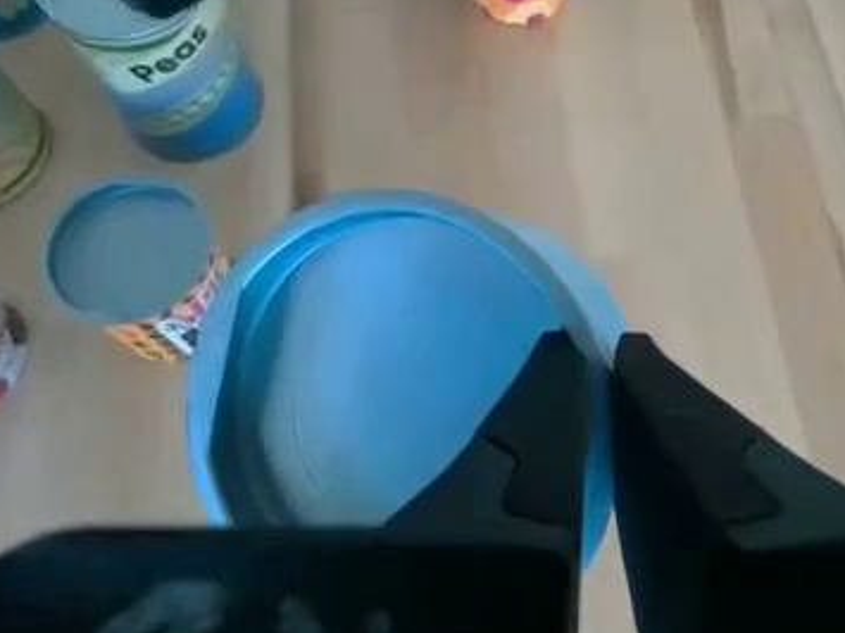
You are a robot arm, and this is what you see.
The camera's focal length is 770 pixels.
**Question:** From which side should air be blown at the pale blue-grey lid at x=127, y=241 to move it away from the photo's middle, left or right? Return JSON.
**Answer:** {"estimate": "right"}

**Question:** On a centred gripper, which side is a bumper pad against the pale blue-grey lid least needed, left or right? Return JSON.
**Answer:** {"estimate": "right"}

